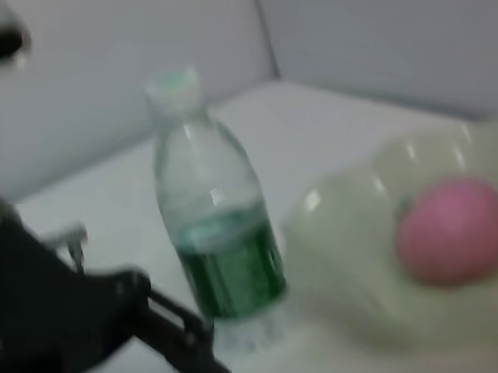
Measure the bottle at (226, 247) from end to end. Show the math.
Actual size ≈ 17.2 cm
Edge pixels: (169, 76), (259, 347)
Apparent size = sqrt((259 - 169)^2 + (347 - 76)^2) = 286 px
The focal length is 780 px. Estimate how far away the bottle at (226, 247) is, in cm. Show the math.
Distance = focal length * actual size / apparent size = 780 * 17.2 / 286 = 46.9 cm
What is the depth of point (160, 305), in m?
0.351
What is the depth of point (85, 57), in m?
0.851
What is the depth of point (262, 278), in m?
0.455
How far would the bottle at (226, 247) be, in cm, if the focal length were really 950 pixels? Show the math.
Distance = focal length * actual size / apparent size = 950 * 17.2 / 286 = 57.1 cm
